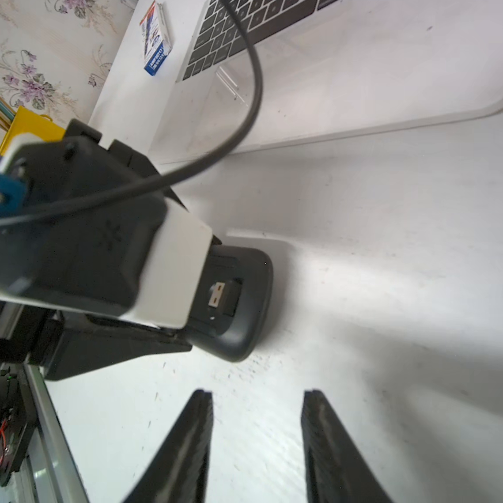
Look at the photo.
Operator: How far does the laptop at (385, 51) sit from the gripper fingertips?
1) 16cm
2) 8cm
Robot: 1
